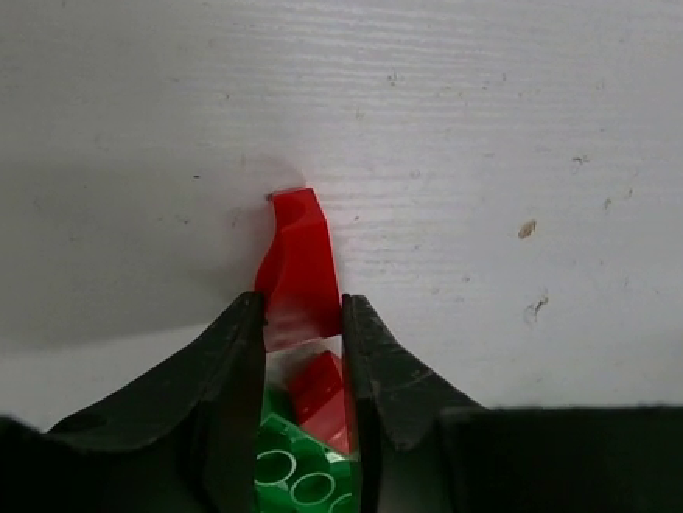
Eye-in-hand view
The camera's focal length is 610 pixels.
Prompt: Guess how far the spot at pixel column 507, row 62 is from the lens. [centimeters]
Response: 14.1 centimeters.

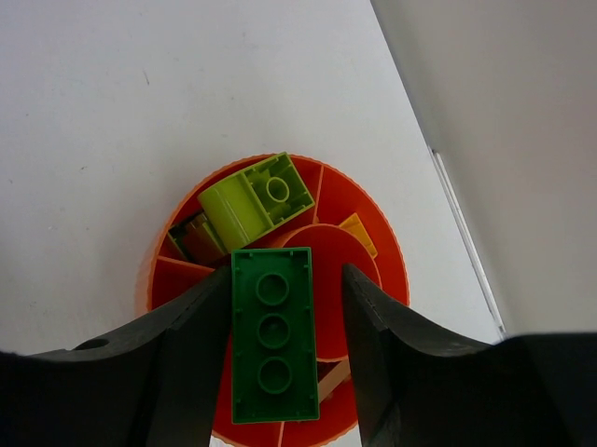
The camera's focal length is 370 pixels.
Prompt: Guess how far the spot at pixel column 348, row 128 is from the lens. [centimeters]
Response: 35.8 centimeters.

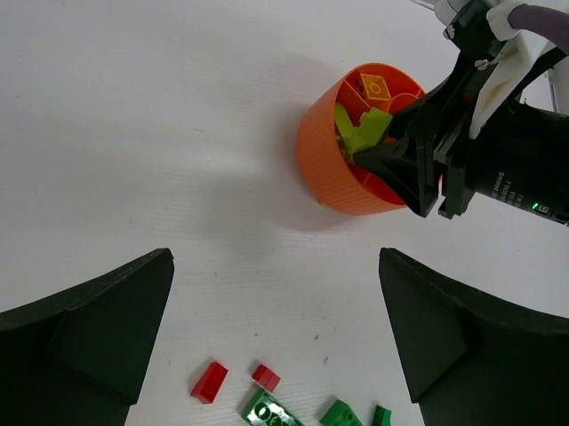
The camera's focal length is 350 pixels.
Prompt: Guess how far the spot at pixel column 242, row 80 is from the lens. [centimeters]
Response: 38.8 centimeters.

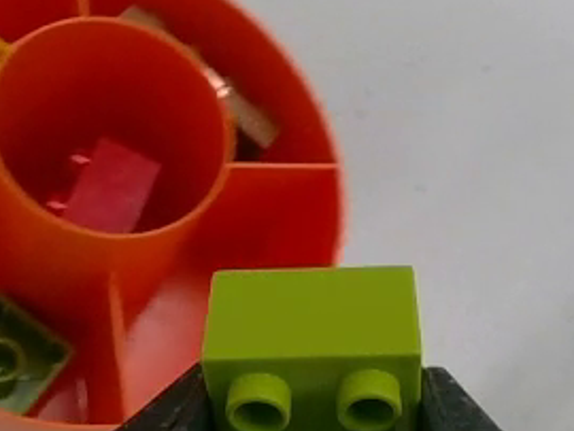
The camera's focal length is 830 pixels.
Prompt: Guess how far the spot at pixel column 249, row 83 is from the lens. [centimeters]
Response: 28.3 centimeters.

